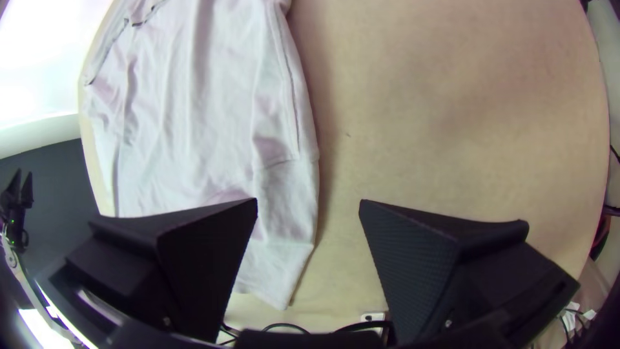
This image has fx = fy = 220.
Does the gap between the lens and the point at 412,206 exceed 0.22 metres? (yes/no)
No
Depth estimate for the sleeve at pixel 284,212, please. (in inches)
7.2 inches
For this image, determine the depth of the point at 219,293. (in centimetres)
7.2 centimetres
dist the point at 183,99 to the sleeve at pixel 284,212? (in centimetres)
16.0 centimetres
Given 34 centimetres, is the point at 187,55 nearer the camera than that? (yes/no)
Yes
